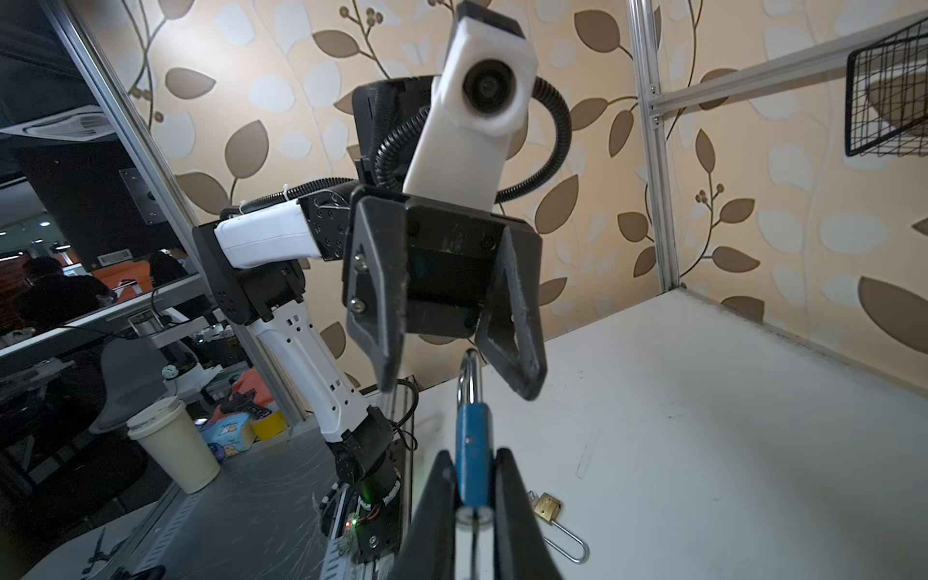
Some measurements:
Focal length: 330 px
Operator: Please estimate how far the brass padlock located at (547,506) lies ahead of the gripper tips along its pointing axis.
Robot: 20.0 centimeters
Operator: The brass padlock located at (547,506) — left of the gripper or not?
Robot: no
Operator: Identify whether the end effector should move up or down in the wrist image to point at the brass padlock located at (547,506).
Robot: down
